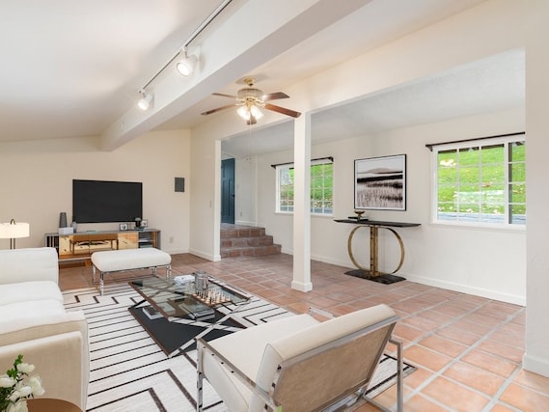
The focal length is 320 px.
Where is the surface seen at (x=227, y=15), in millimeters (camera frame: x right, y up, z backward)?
(-335, 1340, -2255)

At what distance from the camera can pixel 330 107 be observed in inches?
153

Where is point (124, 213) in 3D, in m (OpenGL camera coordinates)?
(-3.00, -0.15, -6.34)

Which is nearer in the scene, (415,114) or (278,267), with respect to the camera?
(415,114)

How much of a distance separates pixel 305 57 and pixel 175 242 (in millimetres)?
5008

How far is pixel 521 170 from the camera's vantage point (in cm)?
392

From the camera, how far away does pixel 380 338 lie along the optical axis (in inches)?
61.1

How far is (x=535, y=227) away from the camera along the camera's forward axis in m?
2.29

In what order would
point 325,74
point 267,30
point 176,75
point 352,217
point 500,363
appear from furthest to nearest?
point 352,217 > point 325,74 > point 176,75 > point 500,363 > point 267,30

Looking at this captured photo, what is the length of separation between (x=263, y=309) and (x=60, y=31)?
2969 millimetres

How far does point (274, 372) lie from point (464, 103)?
407 centimetres

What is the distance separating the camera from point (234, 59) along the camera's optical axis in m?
2.28

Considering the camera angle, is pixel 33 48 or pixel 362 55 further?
pixel 362 55

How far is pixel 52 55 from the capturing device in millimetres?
2311

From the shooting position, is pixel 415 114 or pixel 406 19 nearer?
pixel 406 19

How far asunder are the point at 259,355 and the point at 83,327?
848mm

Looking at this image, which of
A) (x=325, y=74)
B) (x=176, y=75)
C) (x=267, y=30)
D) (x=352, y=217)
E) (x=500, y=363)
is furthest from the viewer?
(x=352, y=217)

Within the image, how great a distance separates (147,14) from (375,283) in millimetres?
4182

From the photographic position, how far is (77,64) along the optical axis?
2527 mm

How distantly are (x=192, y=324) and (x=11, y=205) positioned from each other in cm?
459

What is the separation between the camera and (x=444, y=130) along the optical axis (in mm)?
4465

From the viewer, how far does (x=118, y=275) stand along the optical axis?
4900mm

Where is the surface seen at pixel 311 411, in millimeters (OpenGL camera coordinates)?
(161, -907, -1422)
